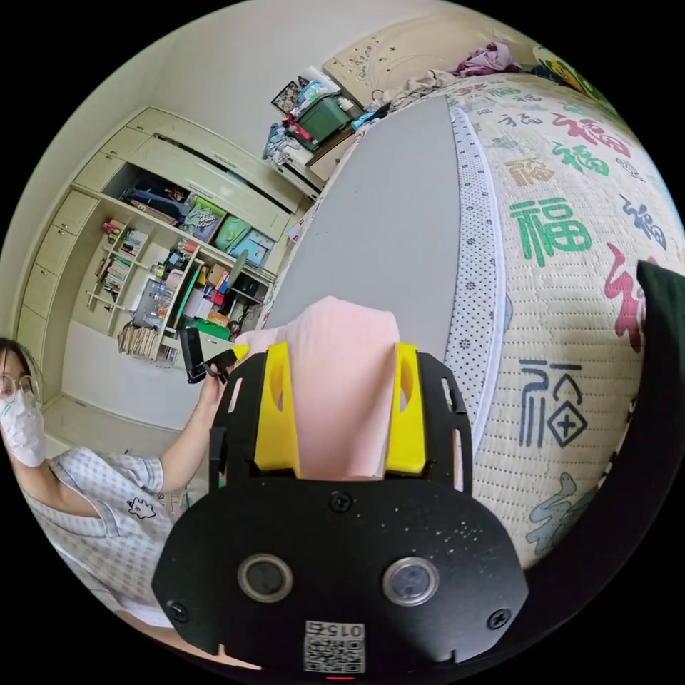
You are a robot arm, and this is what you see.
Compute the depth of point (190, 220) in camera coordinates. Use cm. 151.6cm or so.
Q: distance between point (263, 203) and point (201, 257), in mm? Close to 985mm.
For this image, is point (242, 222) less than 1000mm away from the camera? nope
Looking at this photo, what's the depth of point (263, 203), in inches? 77.4in from the camera.
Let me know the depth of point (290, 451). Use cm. Looks like 6.1cm.
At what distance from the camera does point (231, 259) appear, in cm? Point (231, 259) sits about 185.5cm away.
